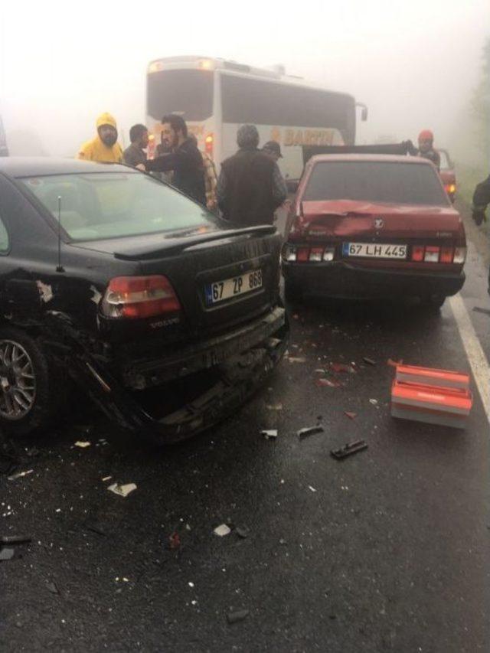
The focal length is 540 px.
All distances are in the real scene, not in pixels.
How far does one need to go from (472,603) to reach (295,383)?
224 centimetres

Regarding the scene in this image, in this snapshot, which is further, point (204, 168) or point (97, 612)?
point (204, 168)

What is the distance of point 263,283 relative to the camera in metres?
3.66

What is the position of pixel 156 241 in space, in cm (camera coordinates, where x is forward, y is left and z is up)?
(313, 51, 49)

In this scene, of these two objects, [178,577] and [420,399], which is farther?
[420,399]

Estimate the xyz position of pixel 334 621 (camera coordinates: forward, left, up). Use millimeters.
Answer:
(2102, -347, -1150)

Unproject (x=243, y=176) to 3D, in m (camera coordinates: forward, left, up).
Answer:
(5.85, 0.01, 1.63)

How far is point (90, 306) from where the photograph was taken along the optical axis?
9.31ft

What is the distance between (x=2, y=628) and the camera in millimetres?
2062

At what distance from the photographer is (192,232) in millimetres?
3484

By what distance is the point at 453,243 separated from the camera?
5.00 metres

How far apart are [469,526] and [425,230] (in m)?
3.02

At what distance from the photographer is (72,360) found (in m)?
2.97

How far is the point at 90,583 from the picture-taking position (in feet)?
7.49

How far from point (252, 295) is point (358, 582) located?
184cm

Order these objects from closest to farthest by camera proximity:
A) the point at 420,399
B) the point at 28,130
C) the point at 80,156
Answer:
the point at 420,399, the point at 80,156, the point at 28,130

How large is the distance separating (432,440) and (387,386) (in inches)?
31.7

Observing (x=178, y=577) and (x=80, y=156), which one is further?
(x=80, y=156)

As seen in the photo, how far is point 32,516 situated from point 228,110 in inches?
548

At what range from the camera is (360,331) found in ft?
17.8

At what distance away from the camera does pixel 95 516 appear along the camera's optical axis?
270cm

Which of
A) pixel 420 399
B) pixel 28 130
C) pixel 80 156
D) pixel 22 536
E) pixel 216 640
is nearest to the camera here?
pixel 216 640

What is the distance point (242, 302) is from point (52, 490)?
154cm
